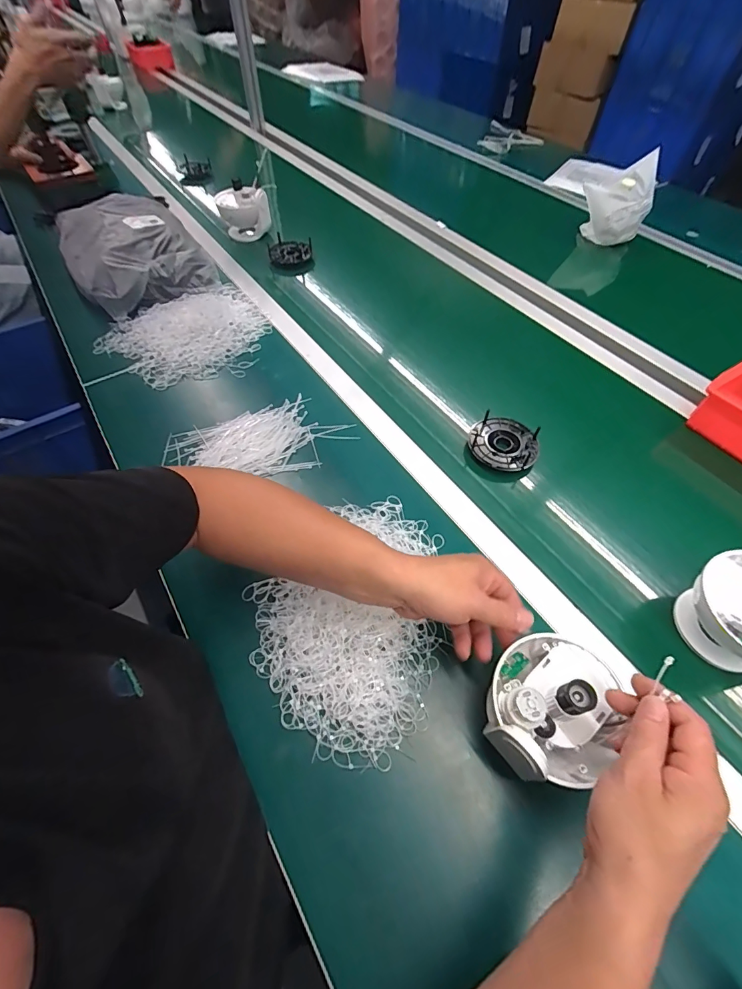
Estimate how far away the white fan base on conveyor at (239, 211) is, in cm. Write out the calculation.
Endpoints: (238, 180), (238, 242)
Real size ≈ 15.2 cm
Apparent size = 242 - 180 = 62 px
Focal length ≈ 410 px
Depth = focal length · real size / apparent size = 410 · 15.2 / 62 = 100.5 cm
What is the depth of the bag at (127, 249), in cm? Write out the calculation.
Endpoints: (69, 275), (188, 232)
Real size ≈ 26.7 cm
Apparent size = √((188 - 69)² + (275 - 232)²) = 127 px
Depth = focal length · real size / apparent size = 410 · 26.7 / 127 = 86.2 cm
